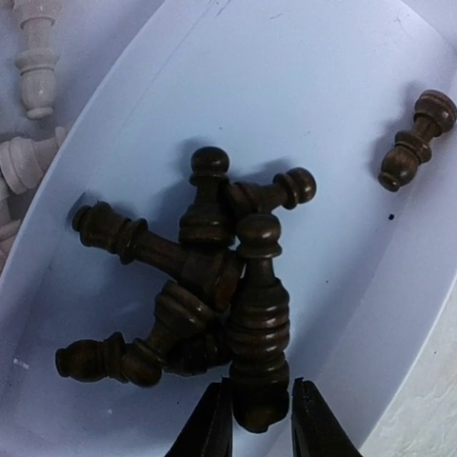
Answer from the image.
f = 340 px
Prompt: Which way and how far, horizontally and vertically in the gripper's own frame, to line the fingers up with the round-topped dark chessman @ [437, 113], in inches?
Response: 2.5 inches to the right, 3.1 inches up.

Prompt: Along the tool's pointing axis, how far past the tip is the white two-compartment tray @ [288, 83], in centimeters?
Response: 5.2 centimeters.

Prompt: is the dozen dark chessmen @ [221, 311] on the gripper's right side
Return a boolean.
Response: False

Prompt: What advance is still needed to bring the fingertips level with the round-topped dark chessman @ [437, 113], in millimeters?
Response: 51 millimeters.

